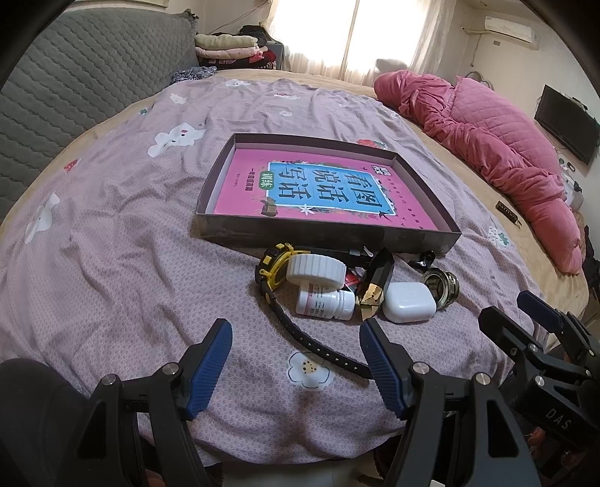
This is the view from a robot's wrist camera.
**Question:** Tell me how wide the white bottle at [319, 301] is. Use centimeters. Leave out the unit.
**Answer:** 2.5

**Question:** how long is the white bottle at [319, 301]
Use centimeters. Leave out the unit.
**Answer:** 4.7

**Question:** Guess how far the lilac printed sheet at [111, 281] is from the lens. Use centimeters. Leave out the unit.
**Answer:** 16.7

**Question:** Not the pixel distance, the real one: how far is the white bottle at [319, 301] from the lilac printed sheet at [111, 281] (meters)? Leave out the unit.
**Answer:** 0.196

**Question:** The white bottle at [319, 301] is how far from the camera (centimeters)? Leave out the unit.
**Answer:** 17.9

